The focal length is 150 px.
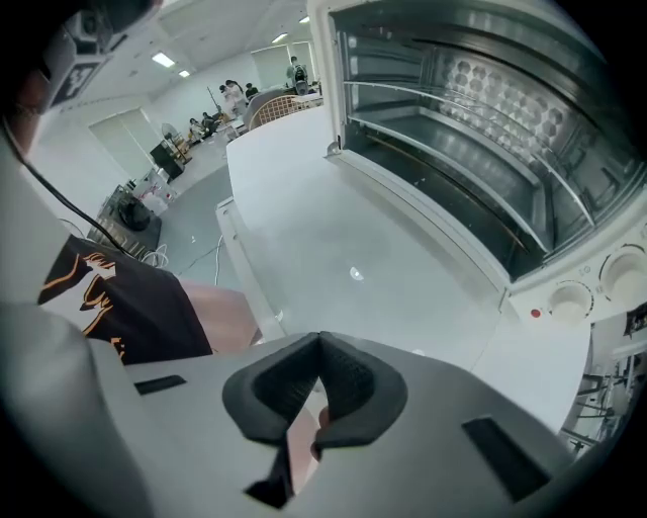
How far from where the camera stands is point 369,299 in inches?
8.07

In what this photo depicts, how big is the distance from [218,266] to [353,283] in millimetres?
1233

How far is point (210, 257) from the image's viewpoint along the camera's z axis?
3.740ft

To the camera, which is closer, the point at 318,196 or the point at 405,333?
the point at 405,333

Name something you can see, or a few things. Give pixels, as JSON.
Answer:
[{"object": "toaster oven", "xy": [475, 133]}]

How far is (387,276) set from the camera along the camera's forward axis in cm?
21.8

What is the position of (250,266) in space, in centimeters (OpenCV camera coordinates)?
(-12.9, 1.8, 26.1)

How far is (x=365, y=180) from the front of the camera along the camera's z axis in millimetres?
356

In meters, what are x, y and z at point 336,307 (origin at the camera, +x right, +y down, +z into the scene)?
(0.020, 0.071, 0.208)

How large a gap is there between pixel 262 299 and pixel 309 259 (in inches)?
3.96

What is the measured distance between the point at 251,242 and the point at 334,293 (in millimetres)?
194

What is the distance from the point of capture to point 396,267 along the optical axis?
22.4 centimetres

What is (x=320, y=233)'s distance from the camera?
0.907ft

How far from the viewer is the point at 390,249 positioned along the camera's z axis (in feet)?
0.796

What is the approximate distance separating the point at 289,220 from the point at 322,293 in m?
0.170

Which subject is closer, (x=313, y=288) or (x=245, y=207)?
(x=313, y=288)

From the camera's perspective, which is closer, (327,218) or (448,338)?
(448,338)

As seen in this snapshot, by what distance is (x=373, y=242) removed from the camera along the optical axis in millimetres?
254
